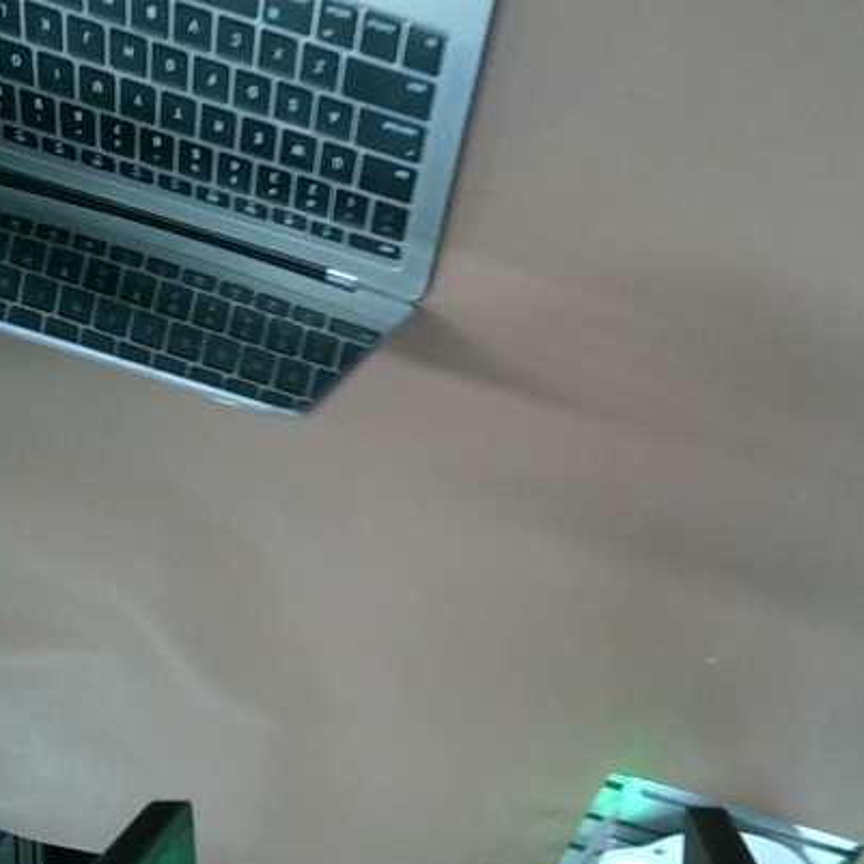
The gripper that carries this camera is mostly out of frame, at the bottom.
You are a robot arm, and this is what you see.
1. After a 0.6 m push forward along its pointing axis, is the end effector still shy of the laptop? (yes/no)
no
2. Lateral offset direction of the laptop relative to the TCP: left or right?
left
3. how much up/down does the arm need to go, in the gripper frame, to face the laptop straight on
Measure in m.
0.190 up
